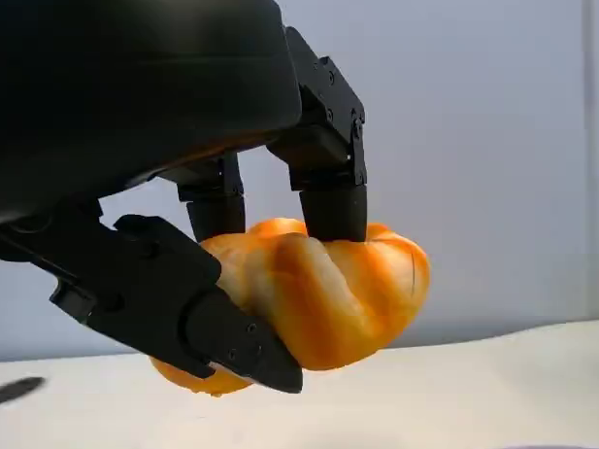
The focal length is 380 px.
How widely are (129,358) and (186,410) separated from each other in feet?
0.57

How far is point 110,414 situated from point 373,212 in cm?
31.6

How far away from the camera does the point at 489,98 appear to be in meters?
0.38

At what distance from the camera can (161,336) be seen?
0.09 metres

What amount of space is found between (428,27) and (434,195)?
167 millimetres

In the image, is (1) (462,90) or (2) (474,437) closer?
(2) (474,437)

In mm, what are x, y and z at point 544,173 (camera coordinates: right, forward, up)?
(250, 382, 52)

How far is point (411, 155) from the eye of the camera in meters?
0.39

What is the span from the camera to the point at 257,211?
1.391 feet

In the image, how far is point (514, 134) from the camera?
14.92 inches

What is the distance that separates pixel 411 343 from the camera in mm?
424

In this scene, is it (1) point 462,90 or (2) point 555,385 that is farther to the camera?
(1) point 462,90

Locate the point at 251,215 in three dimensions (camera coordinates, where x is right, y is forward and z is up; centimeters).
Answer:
(-5.2, 42.6, 1.0)

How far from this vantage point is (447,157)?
0.39 metres

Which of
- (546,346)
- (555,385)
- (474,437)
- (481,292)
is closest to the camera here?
(474,437)

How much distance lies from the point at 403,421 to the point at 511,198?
0.25 metres

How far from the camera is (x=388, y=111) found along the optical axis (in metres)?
0.39

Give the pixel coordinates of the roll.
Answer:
(321, 300)
